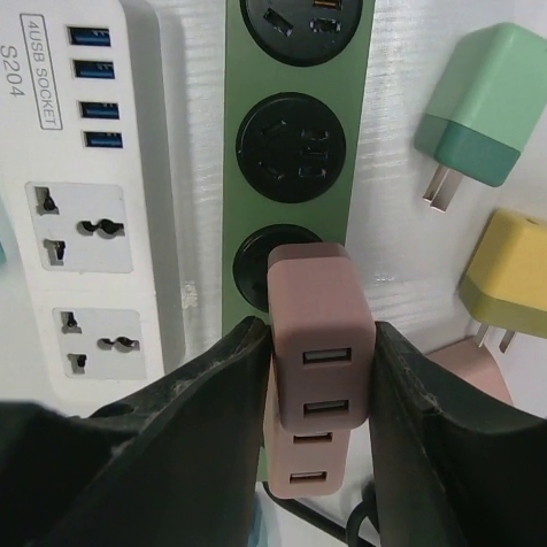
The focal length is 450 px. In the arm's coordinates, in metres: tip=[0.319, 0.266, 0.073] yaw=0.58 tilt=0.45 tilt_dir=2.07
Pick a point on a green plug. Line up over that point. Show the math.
Green plug: pixel (502, 75)
Where the gripper would land: (316, 324)
Gap right in the picture ≈ 0.056 m
Gap up in the picture ≈ 0.077 m
Picture right, in the arm's axes = (cos(yaw), sin(yaw)) = (cos(0.58), sin(0.58)) = (0.836, 0.548)
Picture up, in the arm's axes = (-sin(yaw), cos(yaw)) = (-0.548, 0.836)
Move = gap right × picture right + gap up × picture up = 0.056 × (0.836, 0.548) + 0.077 × (-0.548, 0.836) = (0.005, 0.095) m
New position = tip + move = (0.319, 0.266) + (0.005, 0.095) = (0.324, 0.361) m
Length of the move = √(0.005² + 0.095²) = 0.095 m
Lined up already (within 0.02 m)? 0.095 ≥ 0.02, so no
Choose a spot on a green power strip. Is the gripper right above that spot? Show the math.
Green power strip: pixel (256, 76)
Where the gripper would land: (316, 324)
Gap right in the picture ≈ -0.019 m
Gap up in the picture ≈ 0.076 m
Picture right, in the arm's axes = (cos(yaw), sin(yaw)) = (cos(0.58), sin(0.58)) = (0.836, 0.548)
Picture up, in the arm's axes = (-sin(yaw), cos(yaw)) = (-0.548, 0.836)
Move = gap right × picture right + gap up × picture up = -0.019 × (0.836, 0.548) + 0.076 × (-0.548, 0.836) = (-0.058, 0.053) m
New position = tip + move = (0.319, 0.266) + (-0.058, 0.053) = (0.261, 0.319) m
Length of the move = √((-0.058)² + 0.053²) = 0.079 m
Lined up (within 0.02 m)? 0.079 ≥ 0.02, so no
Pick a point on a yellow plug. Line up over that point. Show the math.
Yellow plug: pixel (530, 268)
Where the gripper would land: (316, 324)
Gap right in the picture ≈ 0.085 m
Gap up in the picture ≈ 0.007 m
Picture right, in the arm's axes = (cos(yaw), sin(yaw)) = (cos(0.58), sin(0.58)) = (0.836, 0.548)
Picture up, in the arm's axes = (-sin(yaw), cos(yaw)) = (-0.548, 0.836)
Move = gap right × picture right + gap up × picture up = 0.085 × (0.836, 0.548) + 0.007 × (-0.548, 0.836) = (0.067, 0.052) m
New position = tip + move = (0.319, 0.266) + (0.067, 0.052) = (0.386, 0.318) m
Length of the move = √(0.067² + 0.052²) = 0.085 m
Lined up already (within 0.02 m)? 0.085 ≥ 0.02, so no
